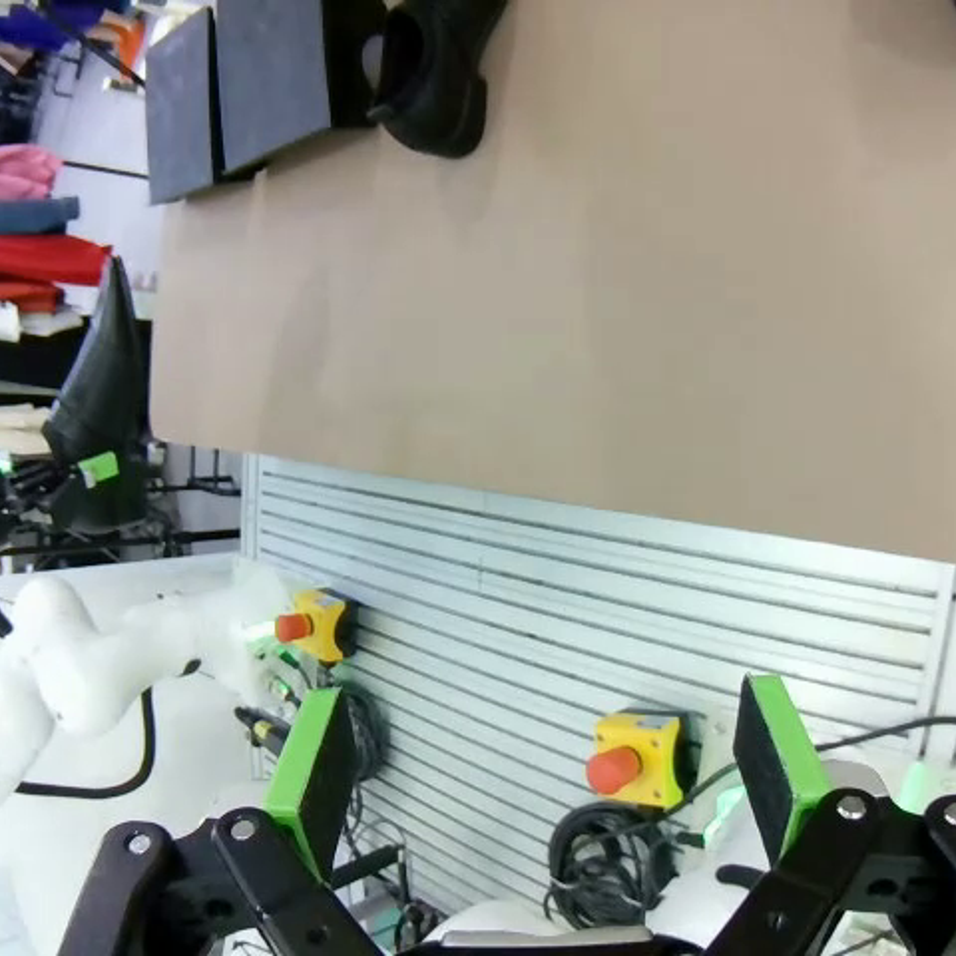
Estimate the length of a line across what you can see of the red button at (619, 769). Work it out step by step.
Actual span ≈ 4.9 cm
Endpoints: (587, 778), (641, 763)
Apparent span = √((641 − 587)² + (778 − 763)²) = 56 px
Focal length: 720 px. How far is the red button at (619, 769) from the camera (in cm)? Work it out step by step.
Depth = focal length × actual span / apparent span = 720 × 4.9 / 56 = 63.0 cm
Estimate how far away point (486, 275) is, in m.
0.591
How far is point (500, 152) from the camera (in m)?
0.574
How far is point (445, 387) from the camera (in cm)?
62.9
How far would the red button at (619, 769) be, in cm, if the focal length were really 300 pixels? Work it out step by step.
Depth = focal length × actual span / apparent span = 300 × 4.9 / 56 = 26.2 cm
